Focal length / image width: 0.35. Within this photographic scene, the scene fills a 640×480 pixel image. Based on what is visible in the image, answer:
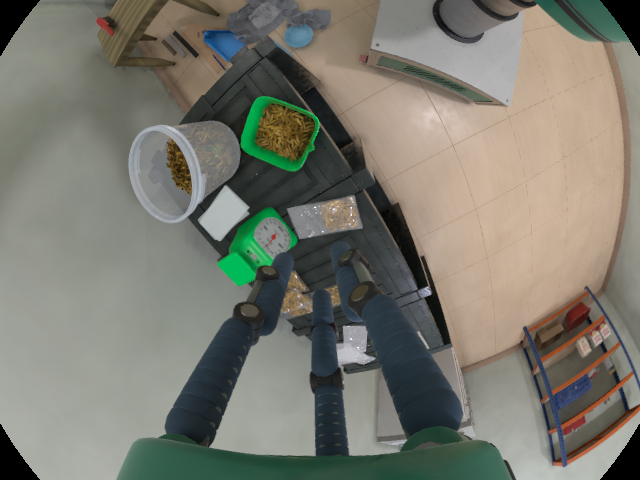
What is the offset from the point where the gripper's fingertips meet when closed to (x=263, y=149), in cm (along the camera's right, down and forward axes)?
(-11.6, -22.0, 26.9)

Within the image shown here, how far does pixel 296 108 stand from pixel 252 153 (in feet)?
0.42

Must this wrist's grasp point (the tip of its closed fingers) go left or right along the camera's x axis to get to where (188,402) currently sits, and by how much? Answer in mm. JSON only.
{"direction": "left", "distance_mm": 35}

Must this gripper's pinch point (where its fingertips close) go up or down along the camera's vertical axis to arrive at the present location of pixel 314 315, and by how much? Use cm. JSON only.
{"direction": "down", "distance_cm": 2.6}

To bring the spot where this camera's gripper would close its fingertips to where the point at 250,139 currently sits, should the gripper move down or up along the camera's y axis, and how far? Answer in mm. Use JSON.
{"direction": "up", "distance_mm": 238}

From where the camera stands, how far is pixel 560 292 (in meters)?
1.21

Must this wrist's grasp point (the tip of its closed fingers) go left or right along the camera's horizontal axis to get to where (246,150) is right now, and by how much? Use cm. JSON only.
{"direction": "left", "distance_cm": 14.5}

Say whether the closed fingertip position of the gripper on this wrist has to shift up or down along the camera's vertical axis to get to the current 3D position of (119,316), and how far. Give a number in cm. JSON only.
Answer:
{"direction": "down", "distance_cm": 17.2}

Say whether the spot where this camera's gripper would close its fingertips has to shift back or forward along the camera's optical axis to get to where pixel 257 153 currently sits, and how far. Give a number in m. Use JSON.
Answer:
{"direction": "forward", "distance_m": 0.250}

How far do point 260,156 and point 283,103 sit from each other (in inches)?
4.58

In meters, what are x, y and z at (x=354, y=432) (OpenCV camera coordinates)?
(0.195, 1.088, 0.914)

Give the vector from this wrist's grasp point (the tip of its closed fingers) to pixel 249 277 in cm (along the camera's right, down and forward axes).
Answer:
(-15.4, 5.5, 31.1)

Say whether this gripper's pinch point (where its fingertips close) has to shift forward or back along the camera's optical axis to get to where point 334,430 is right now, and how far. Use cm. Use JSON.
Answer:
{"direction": "back", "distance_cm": 8.8}

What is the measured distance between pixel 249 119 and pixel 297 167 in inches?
5.44

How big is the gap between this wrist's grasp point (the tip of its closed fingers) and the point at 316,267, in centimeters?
44.4

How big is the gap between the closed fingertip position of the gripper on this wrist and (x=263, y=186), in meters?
0.39

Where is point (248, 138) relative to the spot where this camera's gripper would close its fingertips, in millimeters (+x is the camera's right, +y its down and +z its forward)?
(-143, -236, 243)

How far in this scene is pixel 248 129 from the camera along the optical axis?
1.276ft

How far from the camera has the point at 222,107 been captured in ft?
1.32

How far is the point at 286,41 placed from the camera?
2.371 feet
